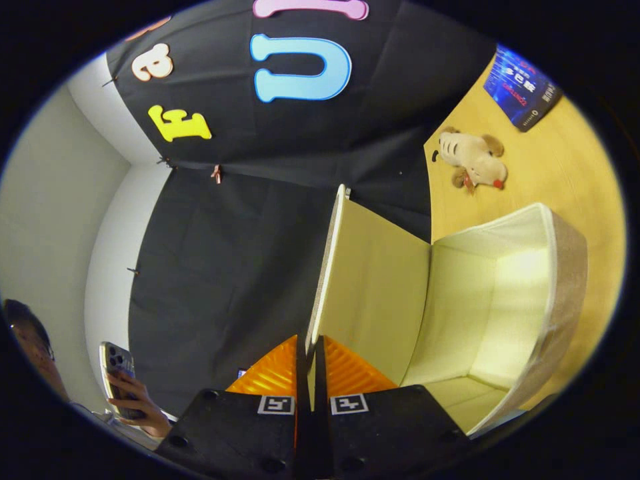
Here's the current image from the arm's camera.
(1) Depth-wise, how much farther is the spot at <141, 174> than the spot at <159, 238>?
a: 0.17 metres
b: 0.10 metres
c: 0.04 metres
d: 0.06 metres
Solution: a
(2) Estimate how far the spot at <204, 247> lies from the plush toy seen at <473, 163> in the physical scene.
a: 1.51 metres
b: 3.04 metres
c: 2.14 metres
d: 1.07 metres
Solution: d
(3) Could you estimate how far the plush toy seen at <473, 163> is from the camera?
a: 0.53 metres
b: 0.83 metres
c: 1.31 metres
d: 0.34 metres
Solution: d
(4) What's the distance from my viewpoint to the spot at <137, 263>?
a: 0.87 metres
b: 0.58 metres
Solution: a
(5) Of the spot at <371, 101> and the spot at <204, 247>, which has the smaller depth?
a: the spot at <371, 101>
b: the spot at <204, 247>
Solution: a
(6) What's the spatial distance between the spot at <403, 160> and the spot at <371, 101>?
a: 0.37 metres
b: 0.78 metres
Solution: a
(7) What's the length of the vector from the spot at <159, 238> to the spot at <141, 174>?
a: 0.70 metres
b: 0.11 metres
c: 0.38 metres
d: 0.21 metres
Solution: a
